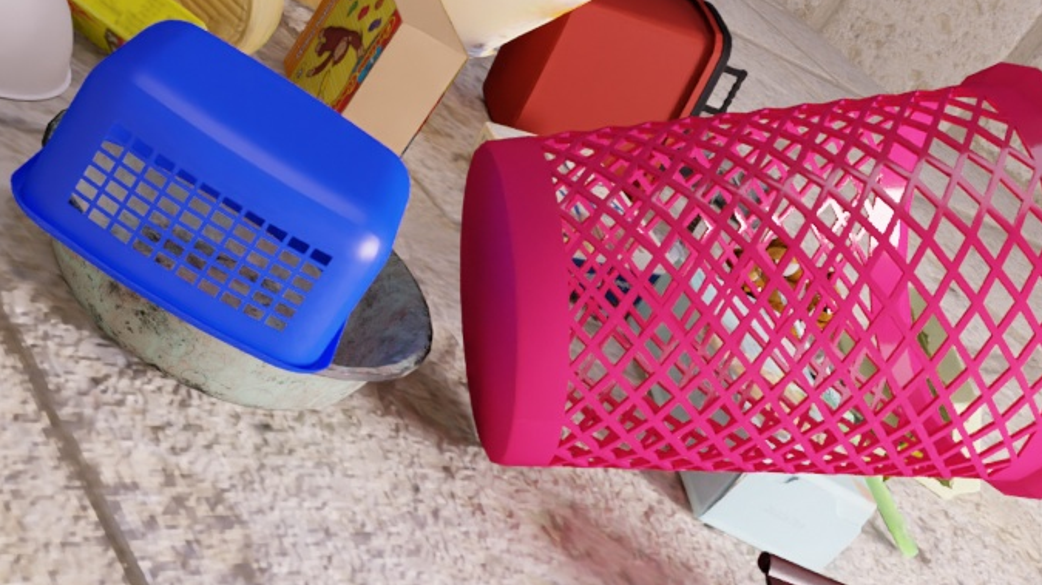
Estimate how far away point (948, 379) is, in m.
0.920
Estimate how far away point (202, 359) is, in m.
0.503
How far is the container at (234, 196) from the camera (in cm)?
46.4
